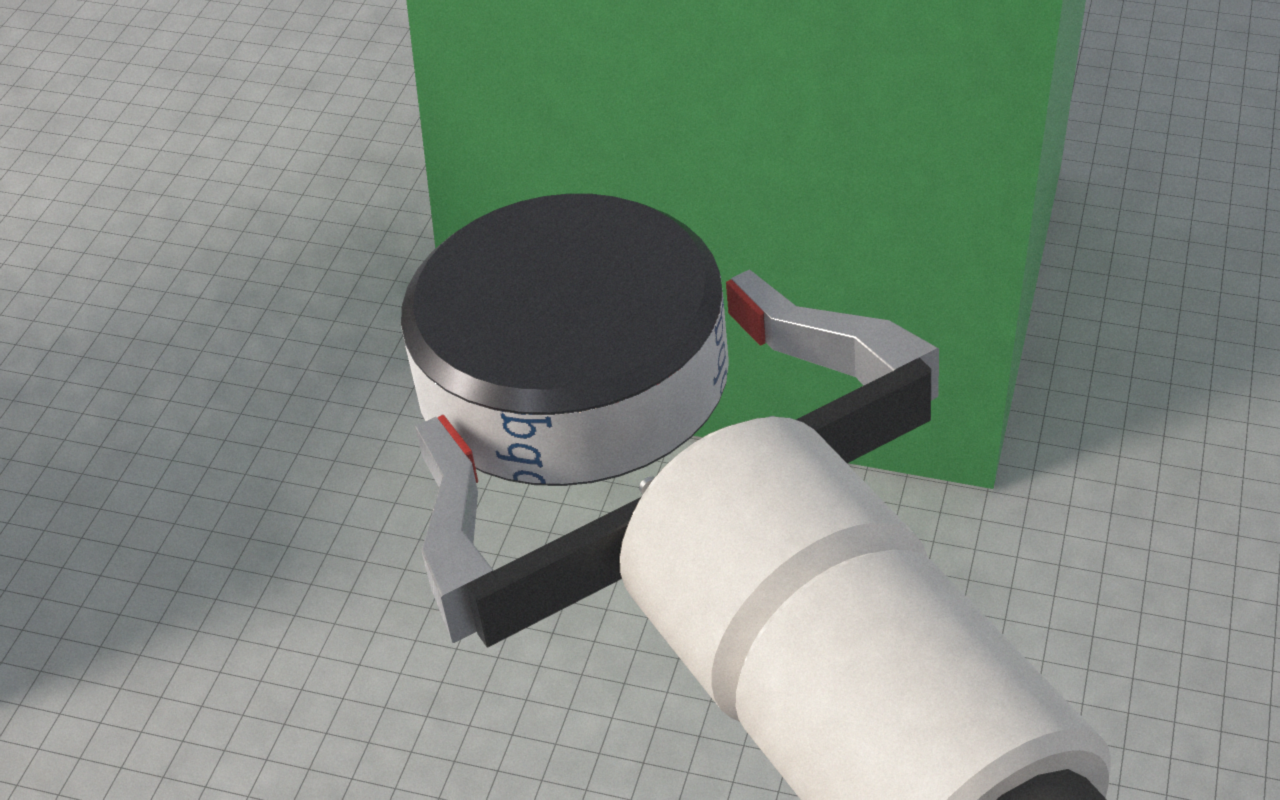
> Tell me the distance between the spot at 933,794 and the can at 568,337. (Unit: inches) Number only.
6.6
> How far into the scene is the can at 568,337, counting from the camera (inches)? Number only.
20.3
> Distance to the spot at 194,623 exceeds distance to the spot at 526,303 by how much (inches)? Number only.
37.1
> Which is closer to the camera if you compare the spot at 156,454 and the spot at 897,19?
spot at 897,19
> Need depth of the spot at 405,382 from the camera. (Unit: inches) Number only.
65.0
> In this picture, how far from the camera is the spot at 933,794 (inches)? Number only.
15.8
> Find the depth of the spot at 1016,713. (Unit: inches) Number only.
16.1
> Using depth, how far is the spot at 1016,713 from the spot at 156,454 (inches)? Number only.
50.1
